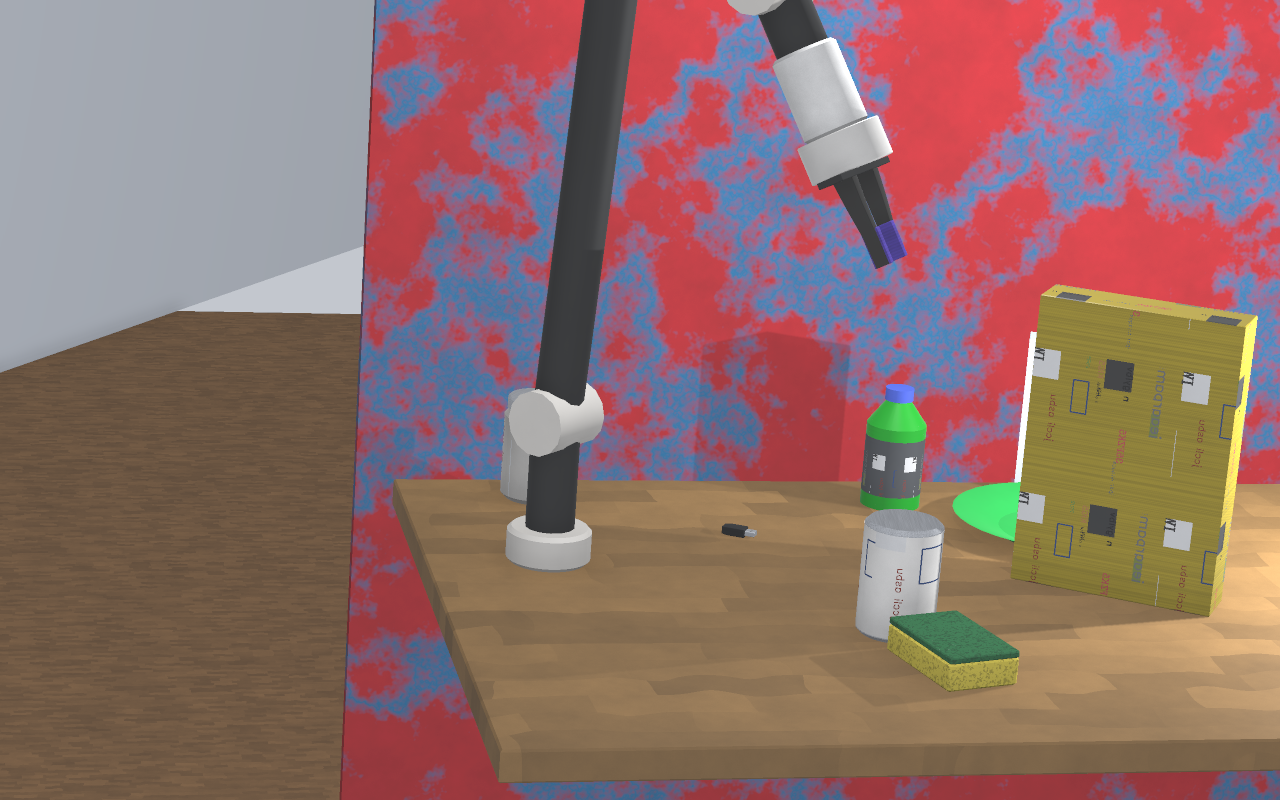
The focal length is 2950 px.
The can seen at (898, 569) is at a depth of 2.70 metres.
The bottle seen at (894, 452) is at a depth of 3.10 metres.
The sponge seen at (953, 650) is at a depth of 2.63 metres.
The surface at (676, 357) is at a depth of 3.41 metres.
The surface at (674, 255) is at a depth of 3.37 metres.
The plug seen at (738, 530) is at a depth of 3.00 metres.
